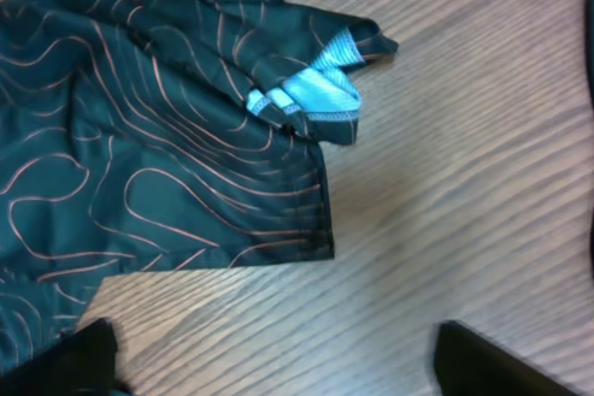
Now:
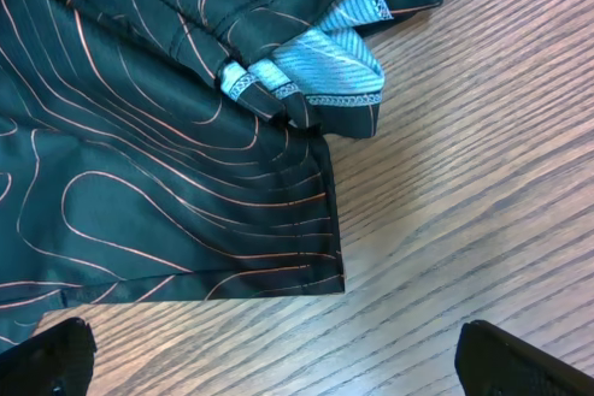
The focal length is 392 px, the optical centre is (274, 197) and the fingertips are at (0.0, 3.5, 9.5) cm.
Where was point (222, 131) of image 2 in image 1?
[246, 137]
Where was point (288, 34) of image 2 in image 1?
[293, 71]
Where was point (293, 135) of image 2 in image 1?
[296, 141]
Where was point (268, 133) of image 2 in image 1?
[278, 138]
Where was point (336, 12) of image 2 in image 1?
[325, 56]
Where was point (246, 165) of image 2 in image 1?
[262, 163]
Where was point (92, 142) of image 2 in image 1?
[151, 146]
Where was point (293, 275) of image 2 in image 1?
[295, 246]
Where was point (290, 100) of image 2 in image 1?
[294, 116]
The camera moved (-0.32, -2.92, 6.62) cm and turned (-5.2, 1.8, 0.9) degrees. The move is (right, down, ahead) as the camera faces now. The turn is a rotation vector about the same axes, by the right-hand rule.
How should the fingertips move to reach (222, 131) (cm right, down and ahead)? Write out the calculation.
In image 1: (246, 137)
Lens distortion: small
Corrected for the turn = (246, 137) rotated by (5.2, -1.8, -0.9) degrees = (232, 100)
Shift in y = 100 - 131 = -31 px
Pixels from centre = 100 - 197 = -97 px
Depth = (focal length * move down - pixels from centre * move ahead) / shift = (392 * (-2.92) - (-97) * 6.62) / (-31) = (-1144.64 - (-642.14)) / (-31) = -502.5 / (-31) = 16.2 cm
Right of the camera = (x - centre x) * depth / focal length = (222 - 274) * 16.2 / 392 = -2.1 cm
Down from the camera = (y - centre y) * depth / focal length = (131 - 197) * 16.2 / 392 = -2.7 cm
Offset = (right, down, depth) - fingertips = (-2.1, -2.7, 16.2) - (0.0, 3.5, 9.5) = (-2.1, -6.2, 6.7) cm
Is that point where the fingertips would close? no
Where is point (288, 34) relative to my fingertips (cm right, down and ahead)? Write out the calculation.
In image 1: (293, 71)
Lens distortion: small
Corrected for the turn = (293, 71) rotated by (5.2, -1.8, -0.9) degrees = (279, 30)
Shift in x = 279 - 288 = -9 px, too small to triangulate
Depth by eye ≈ 15.0 cm
Right of the camera = (x - centre x) * depth / focal length = (288 - 274) * 15.0 / 392 = 0.5 cm
Down from the camera = (y - centre y) * depth / focal length = (34 - 197) * 15.0 / 392 = -6.2 cm
Offset = (right, down, depth) - fingertips = (0.5, -6.2, 15.0) - (0.0, 3.5, 9.5) = (0.5, -9.7, 5.5) cm
Is that point where the fingertips would close? no
